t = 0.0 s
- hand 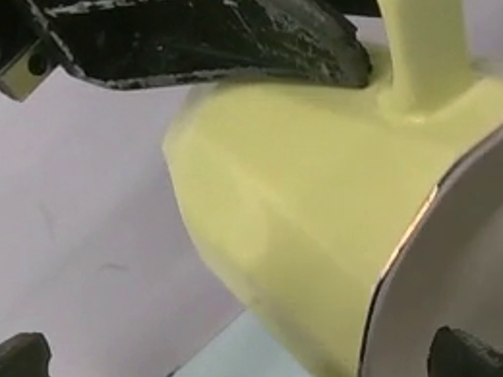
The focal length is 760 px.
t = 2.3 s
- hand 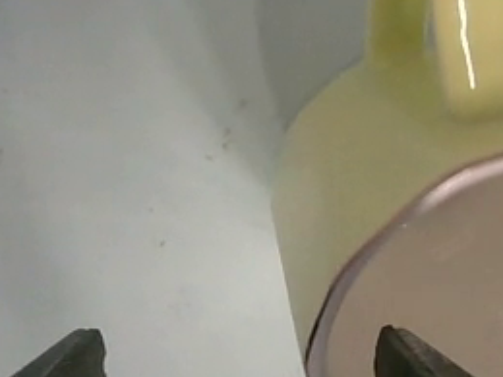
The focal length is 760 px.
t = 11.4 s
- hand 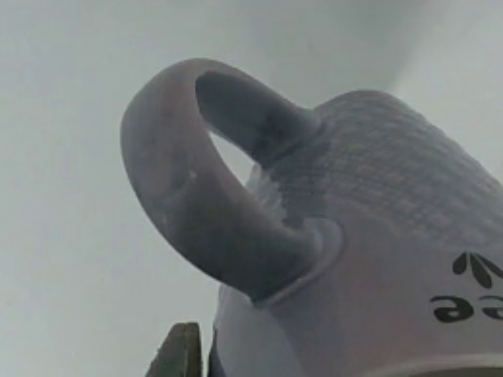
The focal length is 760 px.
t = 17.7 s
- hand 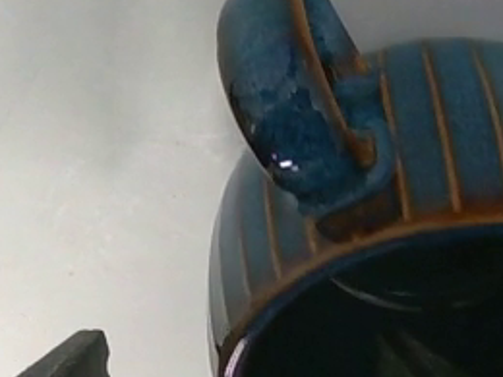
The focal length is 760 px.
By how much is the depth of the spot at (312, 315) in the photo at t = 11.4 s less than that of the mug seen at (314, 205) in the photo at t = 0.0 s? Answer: 3.9 cm.
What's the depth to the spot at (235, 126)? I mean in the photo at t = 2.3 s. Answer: Approximately 22.9 cm.
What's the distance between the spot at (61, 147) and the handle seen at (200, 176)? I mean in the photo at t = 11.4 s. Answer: Approximately 13.1 cm.
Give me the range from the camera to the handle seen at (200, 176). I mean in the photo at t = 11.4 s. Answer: Approximately 10.4 cm.
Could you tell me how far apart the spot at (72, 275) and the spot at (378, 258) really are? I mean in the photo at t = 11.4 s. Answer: Approximately 15.6 cm.
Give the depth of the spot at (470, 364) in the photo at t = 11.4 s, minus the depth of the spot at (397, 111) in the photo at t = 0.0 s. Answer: -4.7 cm.
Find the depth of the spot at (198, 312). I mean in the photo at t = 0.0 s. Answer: Approximately 90.0 cm.
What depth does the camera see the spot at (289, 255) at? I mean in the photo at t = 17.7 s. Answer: Approximately 10.8 cm.
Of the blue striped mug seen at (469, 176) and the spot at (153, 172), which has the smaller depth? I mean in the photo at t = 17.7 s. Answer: The blue striped mug seen at (469, 176).
